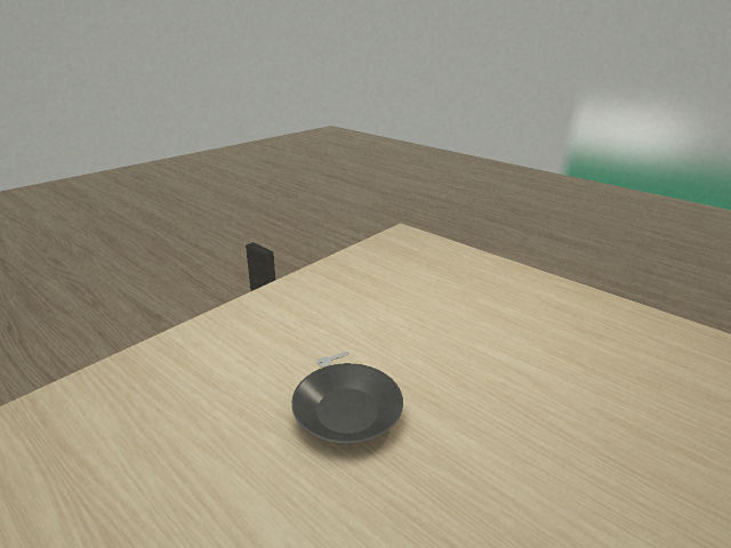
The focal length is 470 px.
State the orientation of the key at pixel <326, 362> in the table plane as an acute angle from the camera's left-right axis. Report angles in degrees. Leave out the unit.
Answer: 34
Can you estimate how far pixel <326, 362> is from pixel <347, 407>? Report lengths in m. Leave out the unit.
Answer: 0.10
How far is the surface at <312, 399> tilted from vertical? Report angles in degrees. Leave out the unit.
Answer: 59
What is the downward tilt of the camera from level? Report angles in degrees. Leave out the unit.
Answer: 29
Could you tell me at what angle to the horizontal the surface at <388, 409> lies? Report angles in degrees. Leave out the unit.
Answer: 34
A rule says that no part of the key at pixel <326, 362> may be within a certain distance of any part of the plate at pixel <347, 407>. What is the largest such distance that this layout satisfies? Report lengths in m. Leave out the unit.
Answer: 0.03
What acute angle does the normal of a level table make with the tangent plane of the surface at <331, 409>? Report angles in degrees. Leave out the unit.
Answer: 90
